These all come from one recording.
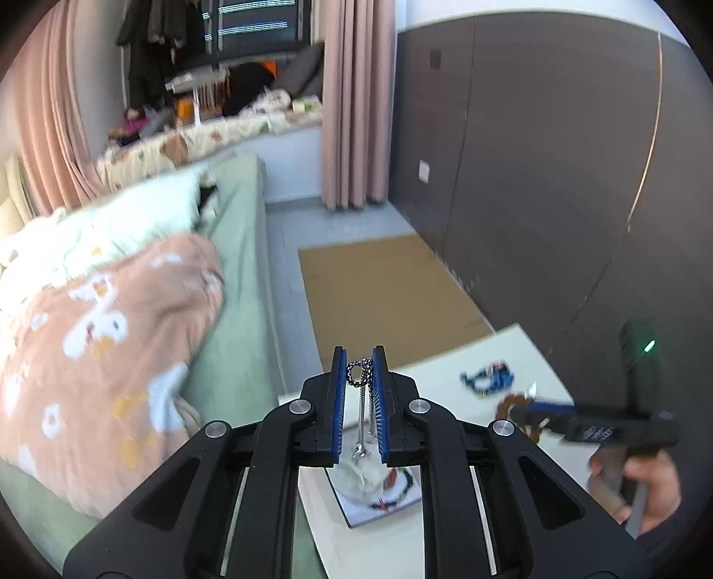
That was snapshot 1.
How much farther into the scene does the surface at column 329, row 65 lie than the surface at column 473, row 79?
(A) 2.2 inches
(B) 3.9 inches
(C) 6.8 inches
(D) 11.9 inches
D
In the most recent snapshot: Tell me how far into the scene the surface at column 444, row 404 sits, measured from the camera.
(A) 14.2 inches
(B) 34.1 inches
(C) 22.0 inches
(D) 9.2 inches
A
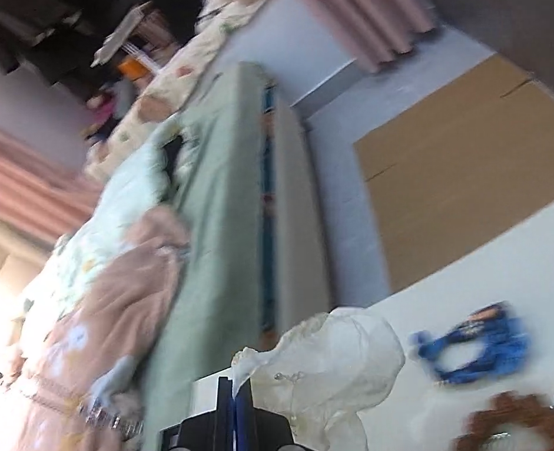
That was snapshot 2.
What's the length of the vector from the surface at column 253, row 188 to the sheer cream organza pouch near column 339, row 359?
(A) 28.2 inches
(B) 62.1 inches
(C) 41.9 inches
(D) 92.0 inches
A
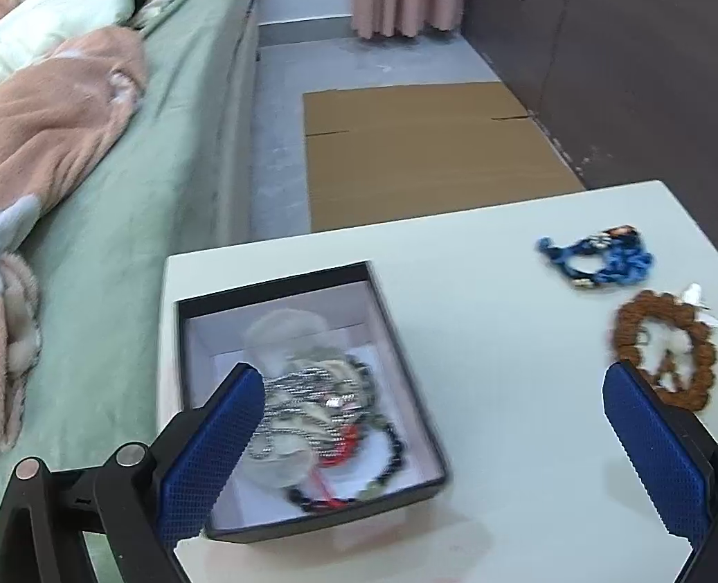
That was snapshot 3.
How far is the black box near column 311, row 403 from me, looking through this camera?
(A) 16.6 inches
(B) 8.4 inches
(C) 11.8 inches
B
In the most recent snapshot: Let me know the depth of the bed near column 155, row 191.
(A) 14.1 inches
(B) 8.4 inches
A
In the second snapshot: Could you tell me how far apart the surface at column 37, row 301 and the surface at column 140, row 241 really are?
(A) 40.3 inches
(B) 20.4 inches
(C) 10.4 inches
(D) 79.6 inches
A
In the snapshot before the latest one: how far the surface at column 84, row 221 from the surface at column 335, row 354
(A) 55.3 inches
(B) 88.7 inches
B
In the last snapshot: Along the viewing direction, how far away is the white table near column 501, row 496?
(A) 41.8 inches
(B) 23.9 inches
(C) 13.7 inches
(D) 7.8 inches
D
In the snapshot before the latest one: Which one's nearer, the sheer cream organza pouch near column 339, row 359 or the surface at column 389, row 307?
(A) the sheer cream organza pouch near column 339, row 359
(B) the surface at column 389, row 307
A
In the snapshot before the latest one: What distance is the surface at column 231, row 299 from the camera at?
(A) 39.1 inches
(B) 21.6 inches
B
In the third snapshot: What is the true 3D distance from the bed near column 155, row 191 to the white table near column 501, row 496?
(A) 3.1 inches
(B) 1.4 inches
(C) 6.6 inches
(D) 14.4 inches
D
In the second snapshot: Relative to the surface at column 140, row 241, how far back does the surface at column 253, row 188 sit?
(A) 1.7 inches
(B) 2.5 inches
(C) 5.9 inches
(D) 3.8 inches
C
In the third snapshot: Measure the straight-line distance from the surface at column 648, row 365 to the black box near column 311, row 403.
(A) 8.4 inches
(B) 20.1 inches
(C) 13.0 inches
A
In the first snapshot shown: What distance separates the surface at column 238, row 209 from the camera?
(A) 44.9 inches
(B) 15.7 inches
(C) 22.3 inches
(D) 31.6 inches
D
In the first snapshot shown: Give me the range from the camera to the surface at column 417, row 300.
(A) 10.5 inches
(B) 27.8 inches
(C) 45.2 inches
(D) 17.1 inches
C
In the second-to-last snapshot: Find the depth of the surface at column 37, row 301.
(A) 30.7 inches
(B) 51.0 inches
B
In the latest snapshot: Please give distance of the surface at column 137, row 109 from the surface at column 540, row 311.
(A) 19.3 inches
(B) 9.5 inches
A
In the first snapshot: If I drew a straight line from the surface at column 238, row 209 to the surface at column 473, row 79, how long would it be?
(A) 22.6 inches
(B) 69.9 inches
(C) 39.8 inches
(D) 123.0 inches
C
